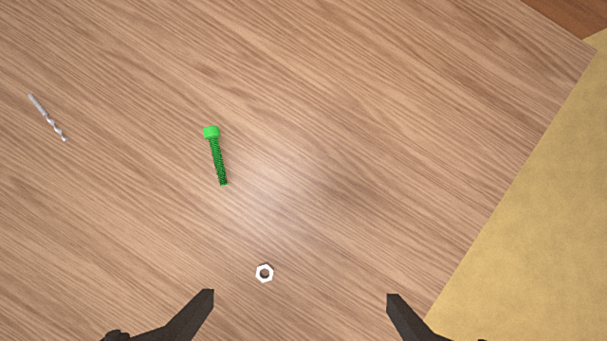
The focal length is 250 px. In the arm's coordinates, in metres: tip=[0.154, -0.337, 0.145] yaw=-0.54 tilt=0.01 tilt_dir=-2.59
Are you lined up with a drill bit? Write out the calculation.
Drill bit: at (46, 115)
Going straight down, the gripper lands at: (302, 227)
Offset right in the image ~ -0.316 m
Offset up in the image ~ 0.129 m
Image right, in the arm's axes = (cos(yaw), sin(yaw)) = (cos(-0.54), sin(-0.54)) = (0.858, -0.514)
Image up, in the arm's axes = (-sin(yaw), cos(yaw)) = (0.514, 0.858)
Move = offset right * image right + offset up * image up = -0.316 * (0.858, -0.514) + 0.129 * (0.514, 0.858) = (-0.205, 0.273) m
New position = tip + move = (0.154, -0.337) + (-0.205, 0.273) = (-0.051, -0.064) m
Distance to move = sqrt((-0.205)**2 + 0.273**2) = 0.341 m
Lined up (within 0.02 m)? 0.341 >= 0.02, so no
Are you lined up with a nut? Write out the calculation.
Nut: at (261, 275)
Going straight down, the gripper lands at: (302, 227)
Offset right in the image ~ -0.049 m
Offset up in the image ~ -0.058 m
Image right, in the arm's axes = (cos(yaw), sin(yaw)) = (cos(-0.54), sin(-0.54)) = (0.858, -0.514)
Image up, in the arm's axes = (-sin(yaw), cos(yaw)) = (0.514, 0.858)
Move = offset right * image right + offset up * image up = -0.049 * (0.858, -0.514) + (-0.058) * (0.514, 0.858) = (-0.072, -0.025) m
New position = tip + move = (0.154, -0.337) + (-0.072, -0.025) = (0.082, -0.362) m
Distance to move = sqrt((-0.072)**2 + (-0.025)**2) = 0.076 m
Lined up (within 0.02 m)? 0.076 >= 0.02, so no
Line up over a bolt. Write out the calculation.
Bolt: at (216, 152)
Going straight down, the gripper lands at: (302, 227)
Offset right in the image ~ -0.104 m
Offset up in the image ~ 0.088 m
Image right, in the arm's axes = (cos(yaw), sin(yaw)) = (cos(-0.54), sin(-0.54)) = (0.858, -0.514)
Image up, in the arm's axes = (-sin(yaw), cos(yaw)) = (0.514, 0.858)
Move = offset right * image right + offset up * image up = -0.104 * (0.858, -0.514) + 0.088 * (0.514, 0.858) = (-0.044, 0.129) m
New position = tip + move = (0.154, -0.337) + (-0.044, 0.129) = (0.110, -0.208) m
Distance to move = sqrt((-0.044)**2 + 0.129**2) = 0.136 m
Lined up before moving (within 0.02 m)? 0.136 >= 0.02, so no
